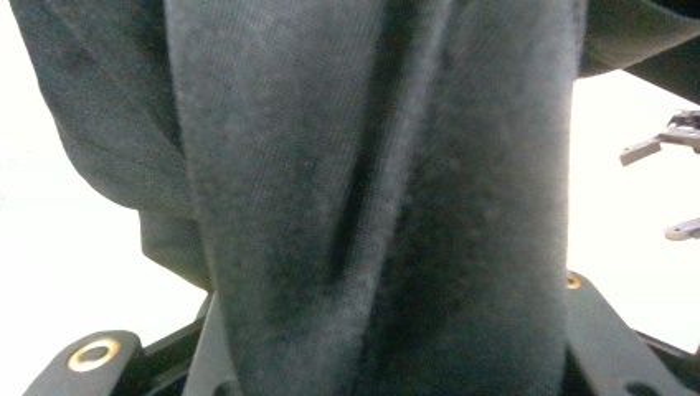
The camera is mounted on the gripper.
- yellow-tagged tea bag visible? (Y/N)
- N
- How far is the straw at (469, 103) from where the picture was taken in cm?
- not in frame
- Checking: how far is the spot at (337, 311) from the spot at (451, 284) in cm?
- roughly 2.0 cm
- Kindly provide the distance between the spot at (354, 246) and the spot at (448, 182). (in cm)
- roughly 1.9 cm
